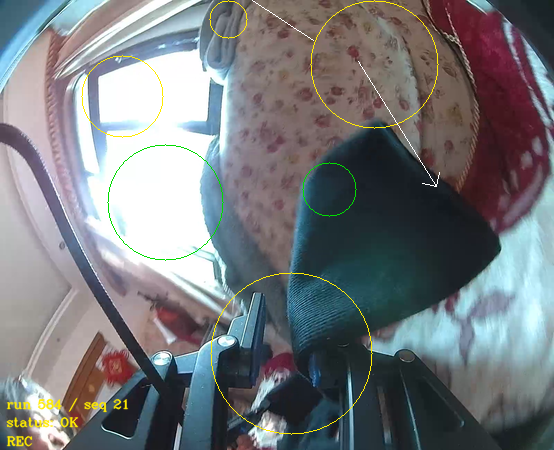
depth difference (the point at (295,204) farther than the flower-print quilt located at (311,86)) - 16.7 cm.
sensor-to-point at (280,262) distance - 61.2 cm.
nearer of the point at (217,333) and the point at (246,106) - The point at (246,106).
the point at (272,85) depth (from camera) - 33.5 cm.
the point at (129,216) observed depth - 157.9 cm.
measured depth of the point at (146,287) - 156.4 cm.
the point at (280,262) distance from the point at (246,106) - 42.1 cm.
